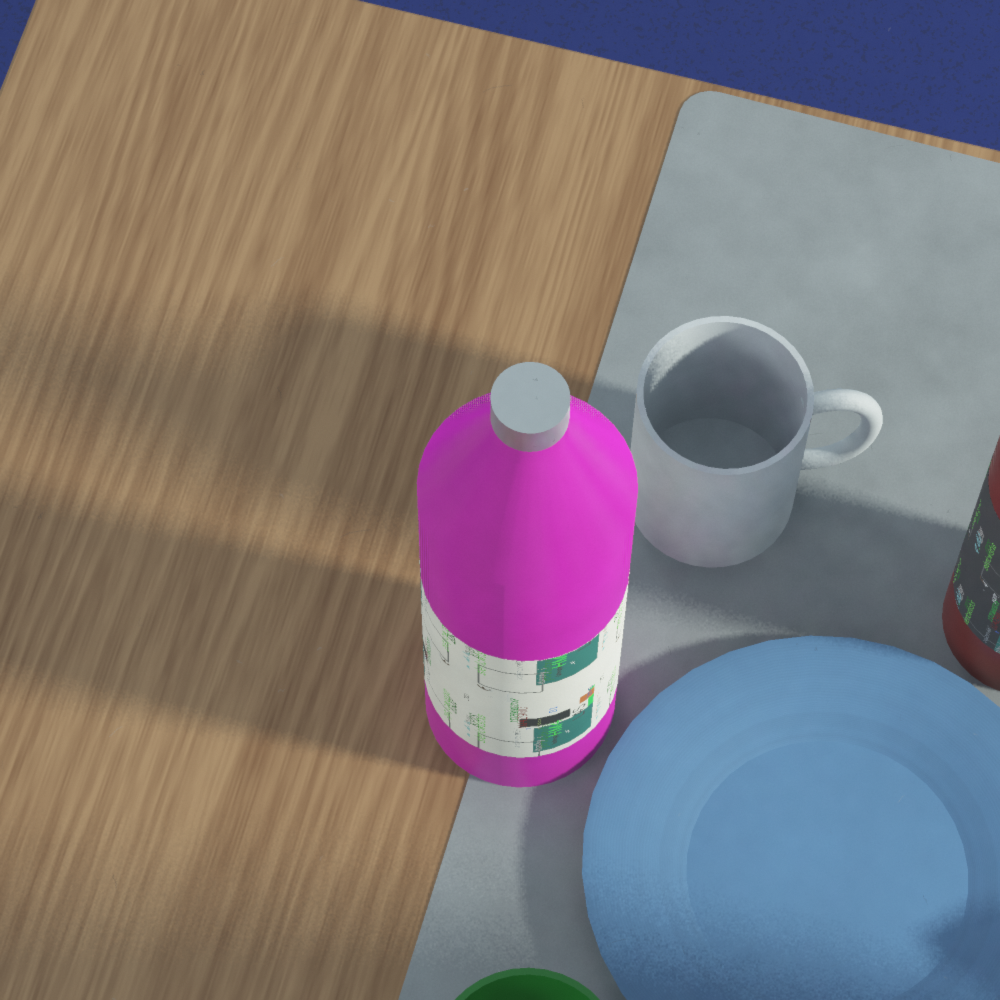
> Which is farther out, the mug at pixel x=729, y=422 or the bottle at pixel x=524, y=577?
The mug.
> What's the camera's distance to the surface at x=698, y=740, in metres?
About 1.47 metres.
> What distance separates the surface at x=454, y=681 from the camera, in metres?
About 1.38 metres.
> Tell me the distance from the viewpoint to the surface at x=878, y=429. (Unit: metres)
About 1.48 metres.
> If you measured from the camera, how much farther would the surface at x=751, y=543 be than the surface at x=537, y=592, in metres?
About 0.24 metres.
